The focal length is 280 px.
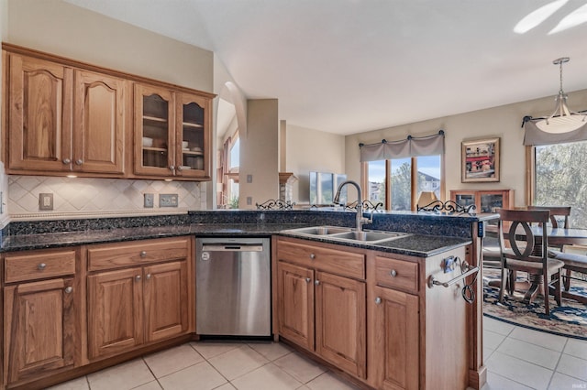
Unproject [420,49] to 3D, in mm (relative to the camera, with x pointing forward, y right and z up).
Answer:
(2971, 1336, 1529)

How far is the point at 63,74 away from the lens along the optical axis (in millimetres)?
1992

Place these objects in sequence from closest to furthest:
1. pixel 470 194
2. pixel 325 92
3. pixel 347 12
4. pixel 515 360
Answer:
pixel 515 360 → pixel 347 12 → pixel 325 92 → pixel 470 194

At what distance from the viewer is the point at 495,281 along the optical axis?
3.50 metres

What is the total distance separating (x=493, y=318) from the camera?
2.69m

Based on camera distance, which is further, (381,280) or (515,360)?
(515,360)

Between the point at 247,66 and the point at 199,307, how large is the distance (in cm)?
272

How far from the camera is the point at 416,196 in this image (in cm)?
607

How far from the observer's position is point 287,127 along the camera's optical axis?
19.9 ft

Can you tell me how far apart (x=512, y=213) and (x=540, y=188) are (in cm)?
247

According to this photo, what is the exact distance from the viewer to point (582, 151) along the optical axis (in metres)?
4.16

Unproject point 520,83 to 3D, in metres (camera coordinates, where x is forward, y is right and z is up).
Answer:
(3.88, 3.12, 1.53)

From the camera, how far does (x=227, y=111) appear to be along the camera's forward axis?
695cm

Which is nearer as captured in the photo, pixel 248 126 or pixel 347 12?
pixel 347 12

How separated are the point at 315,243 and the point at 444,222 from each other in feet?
2.83

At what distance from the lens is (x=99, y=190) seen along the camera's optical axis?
2359 millimetres

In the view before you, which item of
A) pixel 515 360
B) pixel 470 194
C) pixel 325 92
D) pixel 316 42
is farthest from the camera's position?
pixel 470 194

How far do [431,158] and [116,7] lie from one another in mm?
5657

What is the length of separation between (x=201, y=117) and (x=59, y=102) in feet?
3.37

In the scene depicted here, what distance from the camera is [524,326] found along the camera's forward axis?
251cm

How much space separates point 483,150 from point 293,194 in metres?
3.60

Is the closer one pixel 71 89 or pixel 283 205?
pixel 71 89

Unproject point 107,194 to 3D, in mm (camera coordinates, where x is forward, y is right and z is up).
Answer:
(2400, -1578, 4)
